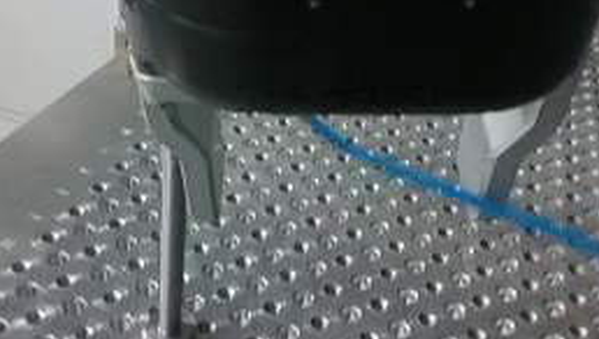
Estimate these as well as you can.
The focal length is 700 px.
The vector from the post at <170, 256> to the spot at pixel <168, 184> has a length of 3 centimetres.
Looking through the camera, the post at <170, 256> is about 24 centimetres away.
The distance between the lens and the spot at pixel <516, 205> is 36 centimetres.
In camera coordinates, the spot at pixel <22, 1> has a depth of 145 centimetres.
distance from the spot at pixel <12, 26> to the spot at pixel <300, 152> is roughly 131 centimetres
Of the spot at pixel <300, 152> and the spot at pixel <168, 184>, the one with the larger depth is the spot at pixel <300, 152>.
